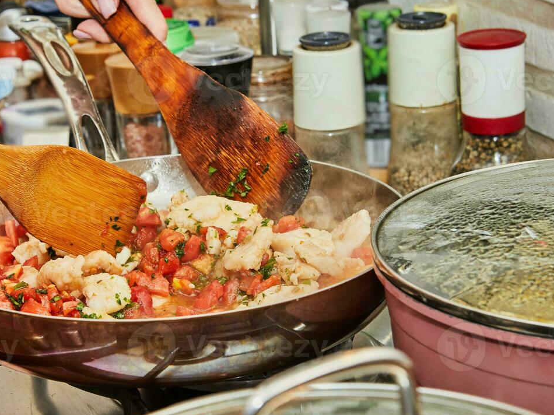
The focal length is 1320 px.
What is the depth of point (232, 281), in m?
0.893
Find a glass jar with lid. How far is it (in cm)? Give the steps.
Pixel: (423, 101)
Edges: (421, 186), (423, 11)
Size in the image = sqrt((423 - 421)^2 + (186 - 11)^2) = 175 px
True size ≈ 15.2 cm
Depth = focal length * true size / size in the image = 1320 * 15.2 / 175 = 114.7 cm
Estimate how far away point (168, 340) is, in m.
0.775
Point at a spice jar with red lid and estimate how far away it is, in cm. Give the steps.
Pixel: (492, 98)
Edges: (490, 165), (495, 28)
Size in the image = sqrt((495 - 490)^2 + (165 - 28)^2) = 137 px
True size ≈ 11.2 cm
Depth = focal length * true size / size in the image = 1320 * 11.2 / 137 = 107.9 cm
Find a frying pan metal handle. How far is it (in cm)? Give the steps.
Pixel: (65, 77)
Edges: (29, 16), (111, 161)
Size in the image = sqrt((111 - 29)^2 + (161 - 16)^2) = 167 px
True size ≈ 13.9 cm
Depth = focal length * true size / size in the image = 1320 * 13.9 / 167 = 109.9 cm
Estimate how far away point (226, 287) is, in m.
0.892
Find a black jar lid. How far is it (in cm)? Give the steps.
Pixel: (325, 41)
Edges: (299, 42), (350, 39)
Size in the image = sqrt((350 - 299)^2 + (42 - 39)^2) = 51 px
True size ≈ 4.4 cm
Depth = focal length * true size / size in the image = 1320 * 4.4 / 51 = 113.9 cm
